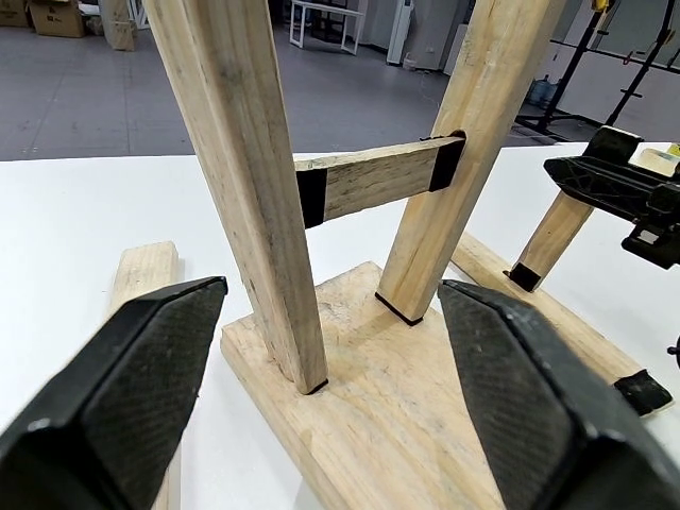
### does point 376,291 sit further than 20 centimeters away from the lens
Return a boolean.
true

### how far is point 227,422 from point 402,481 in real life
Give it in centimetres.
9.7 centimeters

### Looking at this photo, what's the depth of point 402,481, in centimetres?
14.8 centimeters

### Is distance camera to point 308,415 smaller than 40 centimeters? Return a boolean.
true

### How far is point 308,415 from point 415,328, in centimetres?
9.7 centimeters

### What's the front-to-back distance from point 423,262 to point 81,187, relative to the camera, in centimetres?
10.8 centimeters

